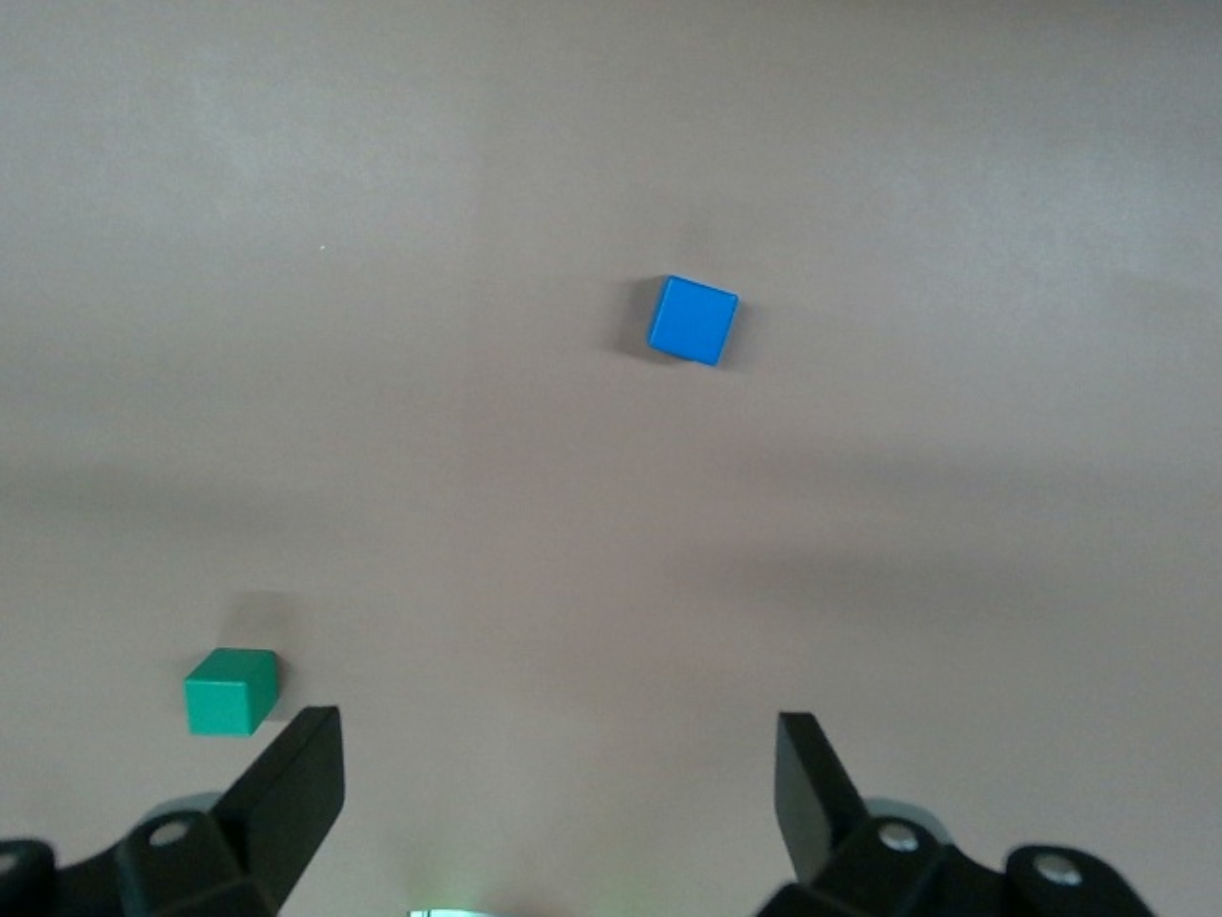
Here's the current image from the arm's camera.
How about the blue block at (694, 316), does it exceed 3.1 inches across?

no

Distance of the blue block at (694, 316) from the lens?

approximately 49.7 centimeters

